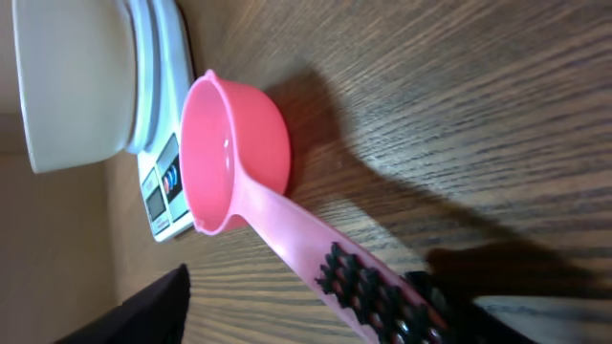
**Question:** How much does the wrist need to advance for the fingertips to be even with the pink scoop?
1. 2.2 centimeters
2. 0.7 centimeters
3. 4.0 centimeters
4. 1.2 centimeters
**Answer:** 3. 4.0 centimeters

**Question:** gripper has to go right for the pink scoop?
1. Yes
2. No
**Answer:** 2. No

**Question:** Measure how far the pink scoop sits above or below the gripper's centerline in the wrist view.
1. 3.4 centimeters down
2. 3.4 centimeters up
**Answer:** 2. 3.4 centimeters up

